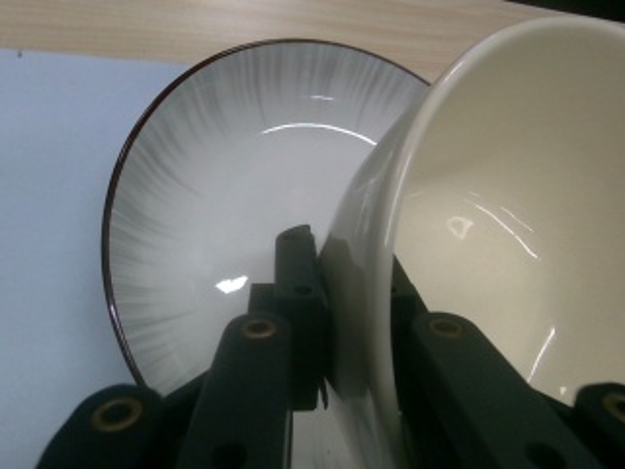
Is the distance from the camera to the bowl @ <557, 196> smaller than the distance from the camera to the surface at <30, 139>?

yes

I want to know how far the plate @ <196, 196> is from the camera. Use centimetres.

15.8 centimetres

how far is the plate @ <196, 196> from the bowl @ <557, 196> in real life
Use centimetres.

11.8 centimetres

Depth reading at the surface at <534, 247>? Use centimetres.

12.8 centimetres

